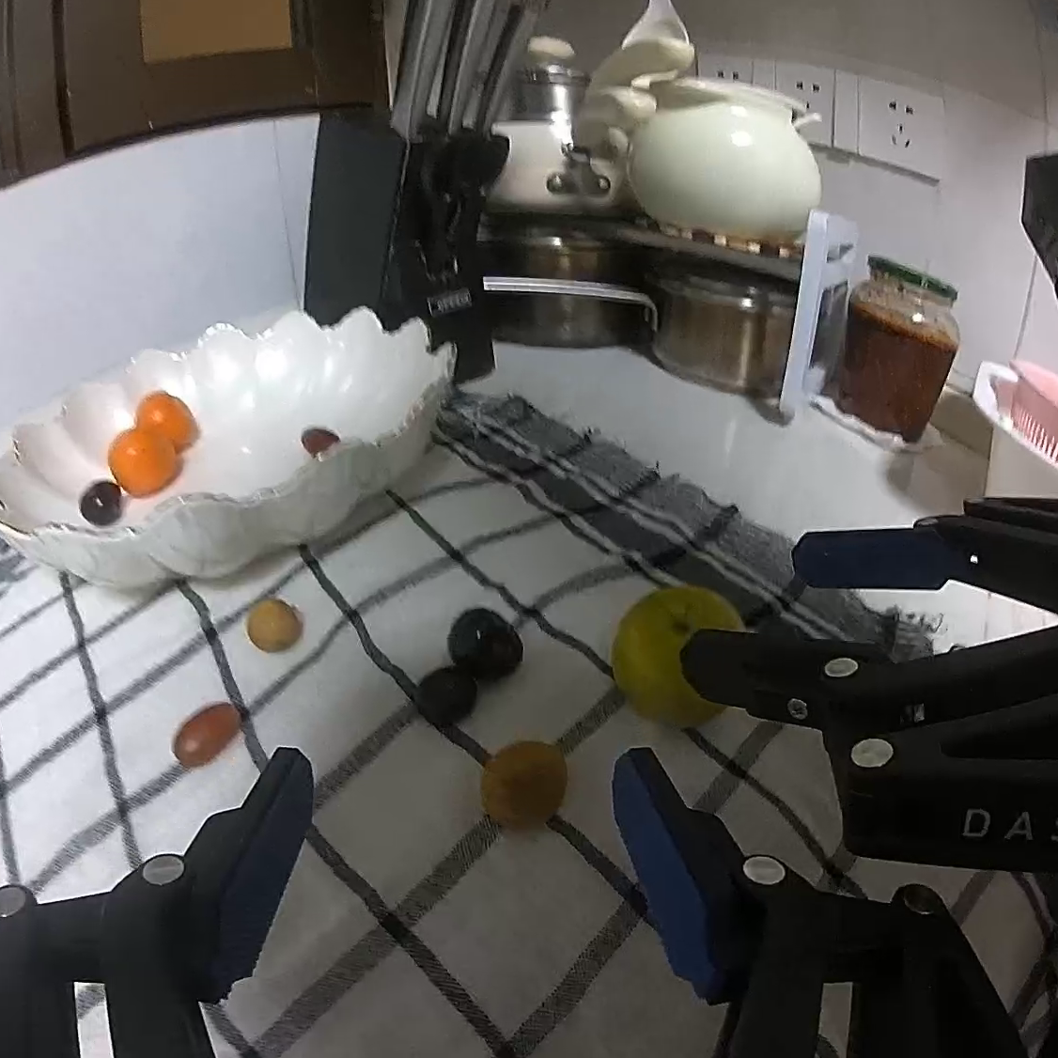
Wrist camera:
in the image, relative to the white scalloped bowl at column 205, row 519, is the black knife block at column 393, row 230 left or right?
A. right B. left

A.

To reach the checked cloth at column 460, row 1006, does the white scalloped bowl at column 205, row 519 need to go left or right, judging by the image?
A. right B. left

A.

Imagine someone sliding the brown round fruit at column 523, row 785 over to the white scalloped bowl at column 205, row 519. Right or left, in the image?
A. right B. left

B.

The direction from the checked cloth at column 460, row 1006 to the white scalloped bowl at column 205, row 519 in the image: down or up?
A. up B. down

A.

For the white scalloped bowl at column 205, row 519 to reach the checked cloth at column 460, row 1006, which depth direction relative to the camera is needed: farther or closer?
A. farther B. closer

B.

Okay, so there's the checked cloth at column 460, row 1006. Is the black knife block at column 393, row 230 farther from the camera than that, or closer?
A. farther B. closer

A.

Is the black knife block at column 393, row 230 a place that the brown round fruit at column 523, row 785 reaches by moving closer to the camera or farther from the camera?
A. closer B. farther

B.

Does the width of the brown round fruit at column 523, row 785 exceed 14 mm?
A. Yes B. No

A.

